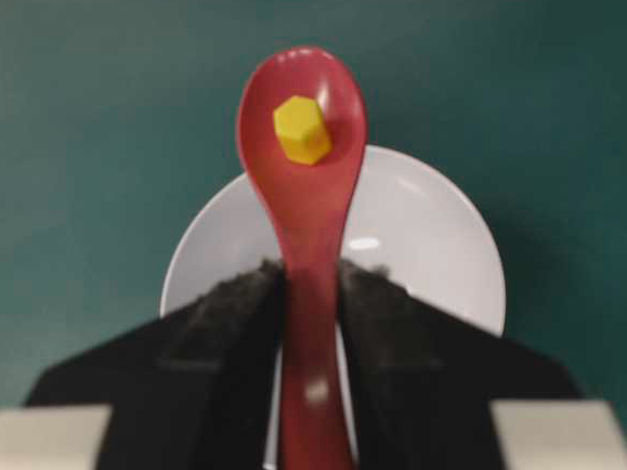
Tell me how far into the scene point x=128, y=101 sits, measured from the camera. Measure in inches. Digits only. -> 18.2
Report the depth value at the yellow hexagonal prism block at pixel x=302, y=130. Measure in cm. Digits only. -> 17.7
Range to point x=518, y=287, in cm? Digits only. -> 35.5
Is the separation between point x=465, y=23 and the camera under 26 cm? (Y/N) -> N
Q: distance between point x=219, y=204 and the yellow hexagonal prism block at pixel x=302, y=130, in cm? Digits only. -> 16.7
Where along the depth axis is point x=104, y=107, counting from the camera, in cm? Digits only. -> 46.3
